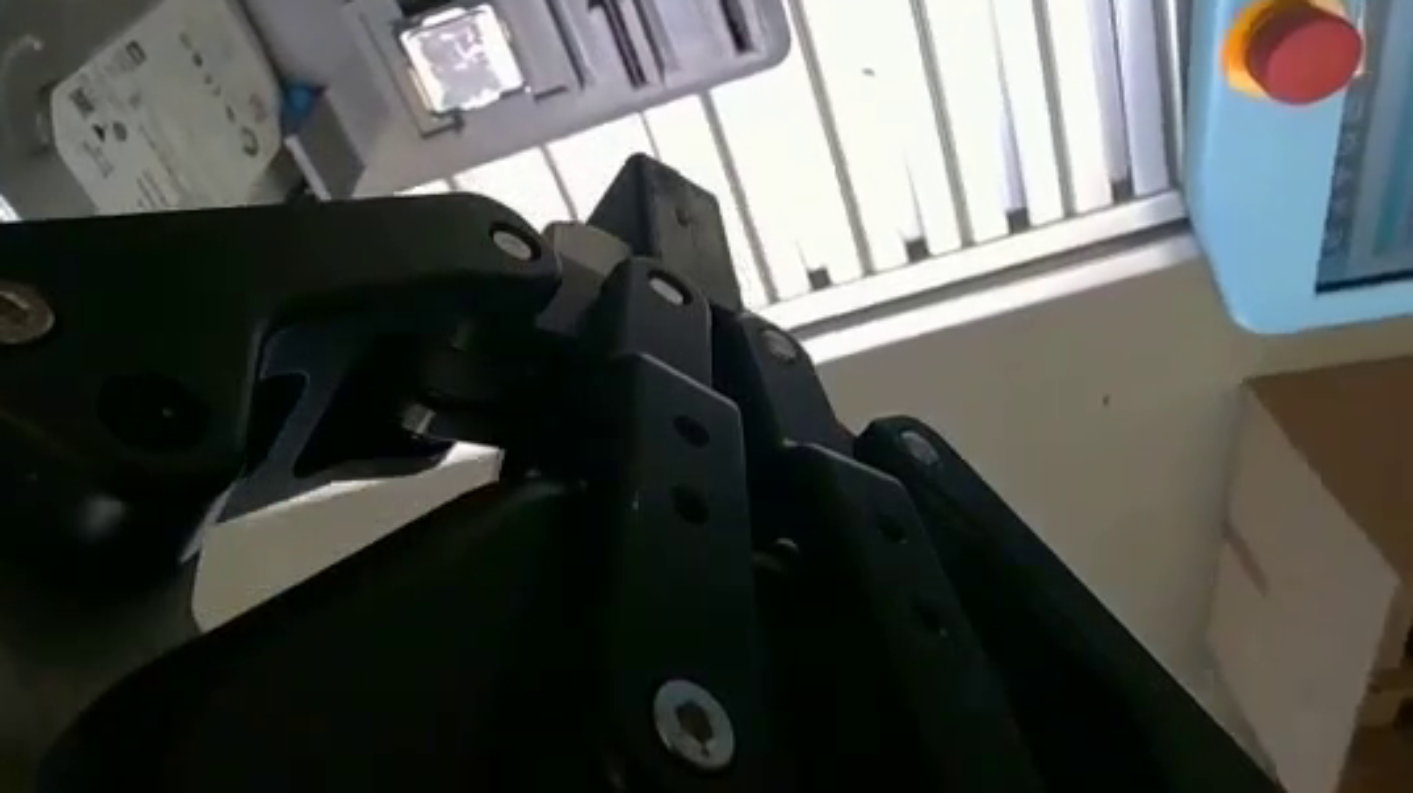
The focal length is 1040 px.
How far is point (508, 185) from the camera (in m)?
0.40
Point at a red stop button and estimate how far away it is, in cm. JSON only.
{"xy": [1304, 51], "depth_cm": 31.0}
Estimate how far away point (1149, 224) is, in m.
0.40
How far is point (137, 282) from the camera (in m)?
0.08
